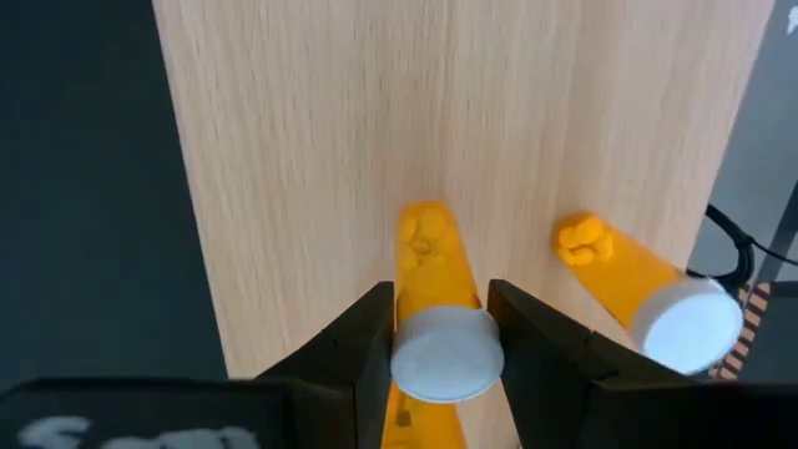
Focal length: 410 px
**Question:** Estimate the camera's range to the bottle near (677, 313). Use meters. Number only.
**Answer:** 0.102

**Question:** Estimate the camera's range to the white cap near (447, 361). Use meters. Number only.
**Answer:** 0.086

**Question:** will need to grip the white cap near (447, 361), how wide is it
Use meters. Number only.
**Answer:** 0.024

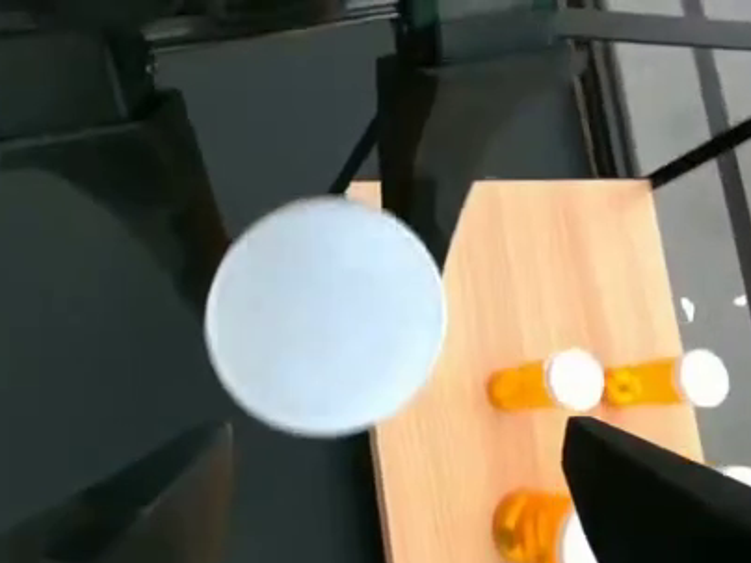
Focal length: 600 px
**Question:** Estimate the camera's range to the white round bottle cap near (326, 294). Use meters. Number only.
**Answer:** 0.109

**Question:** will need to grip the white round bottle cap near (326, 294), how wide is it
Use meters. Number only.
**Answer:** 0.043

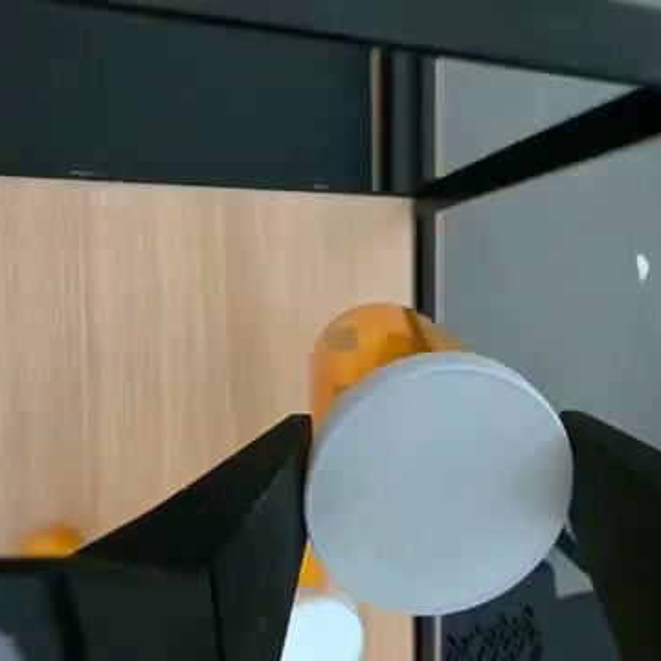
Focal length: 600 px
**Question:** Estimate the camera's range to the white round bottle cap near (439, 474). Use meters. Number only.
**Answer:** 0.094

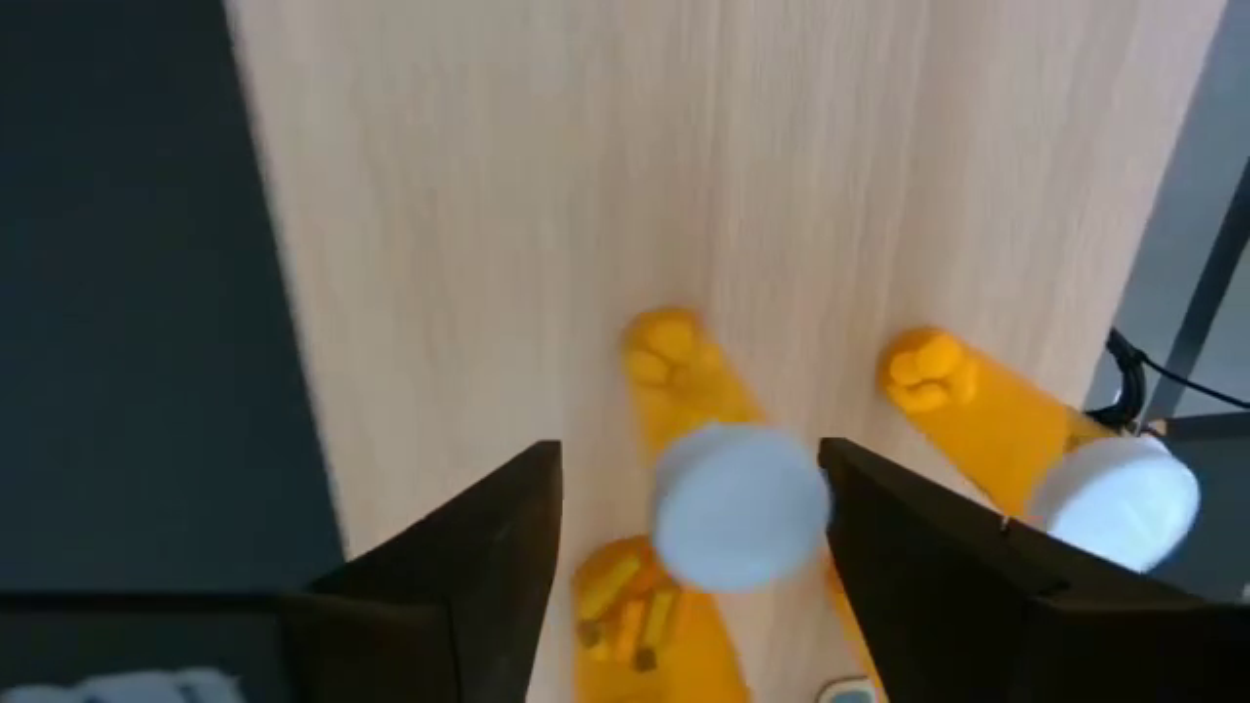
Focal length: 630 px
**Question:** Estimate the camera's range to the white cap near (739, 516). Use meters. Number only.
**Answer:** 0.088

